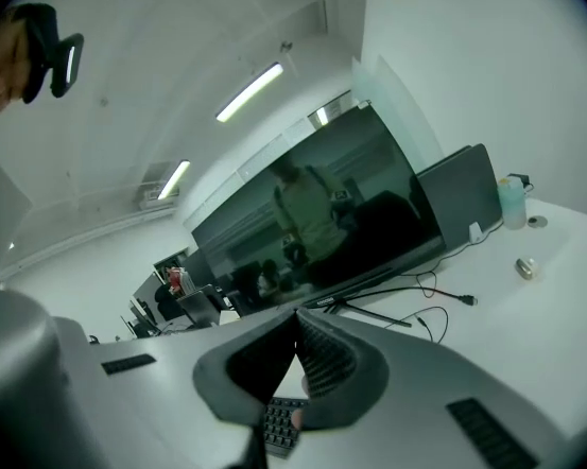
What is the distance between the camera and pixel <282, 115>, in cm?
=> 243cm from the camera.
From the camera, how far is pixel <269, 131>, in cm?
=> 259cm or so.
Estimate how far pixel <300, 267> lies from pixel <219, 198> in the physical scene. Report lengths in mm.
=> It comes to 3519mm.
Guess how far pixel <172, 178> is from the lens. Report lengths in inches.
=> I'd say 100in.
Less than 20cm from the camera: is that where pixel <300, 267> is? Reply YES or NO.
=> NO.
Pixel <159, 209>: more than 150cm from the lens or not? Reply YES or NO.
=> YES.
